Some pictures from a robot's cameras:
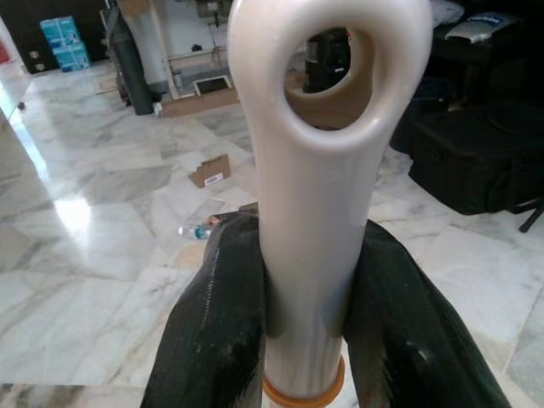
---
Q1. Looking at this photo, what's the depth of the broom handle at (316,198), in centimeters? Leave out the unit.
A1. 6.1

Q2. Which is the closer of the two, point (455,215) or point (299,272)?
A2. point (299,272)

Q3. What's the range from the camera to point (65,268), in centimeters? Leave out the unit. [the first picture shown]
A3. 129.9

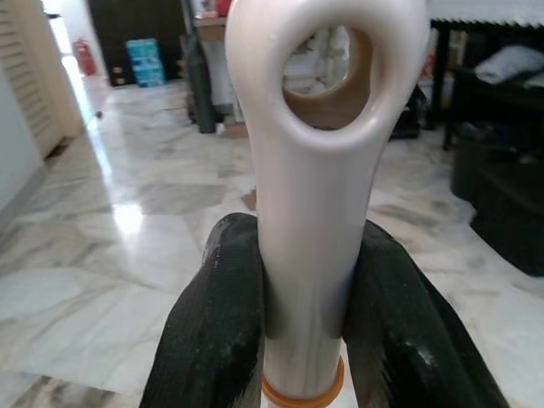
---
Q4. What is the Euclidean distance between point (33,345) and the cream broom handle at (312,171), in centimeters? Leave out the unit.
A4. 128.4

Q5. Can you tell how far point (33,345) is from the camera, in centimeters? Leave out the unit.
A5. 106.1

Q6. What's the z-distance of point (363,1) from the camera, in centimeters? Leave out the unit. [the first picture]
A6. 6.6

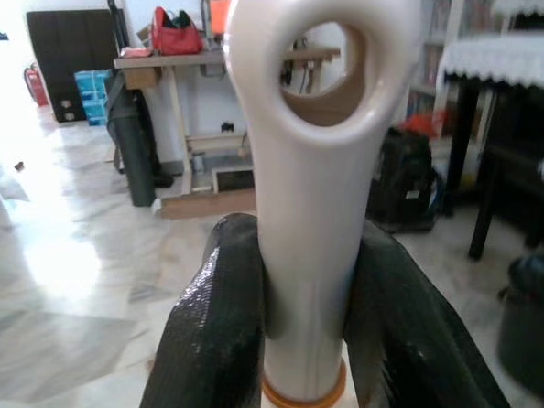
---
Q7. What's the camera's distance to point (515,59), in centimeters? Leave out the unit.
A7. 119.0

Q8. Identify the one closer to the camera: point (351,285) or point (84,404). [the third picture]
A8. point (351,285)

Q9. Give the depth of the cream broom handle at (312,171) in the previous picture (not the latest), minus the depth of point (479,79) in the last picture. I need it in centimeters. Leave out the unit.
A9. -127.7

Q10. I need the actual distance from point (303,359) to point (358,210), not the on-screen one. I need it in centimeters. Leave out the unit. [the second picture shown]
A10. 4.2

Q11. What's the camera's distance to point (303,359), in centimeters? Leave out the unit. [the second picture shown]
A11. 8.8

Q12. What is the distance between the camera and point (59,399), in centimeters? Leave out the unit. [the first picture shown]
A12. 89.9

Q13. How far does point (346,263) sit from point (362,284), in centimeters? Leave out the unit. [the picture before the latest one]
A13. 0.6

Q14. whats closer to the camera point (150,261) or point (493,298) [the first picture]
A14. point (493,298)

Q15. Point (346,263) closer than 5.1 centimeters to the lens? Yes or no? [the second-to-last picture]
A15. No.

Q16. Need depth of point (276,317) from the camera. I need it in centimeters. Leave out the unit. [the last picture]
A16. 7.6

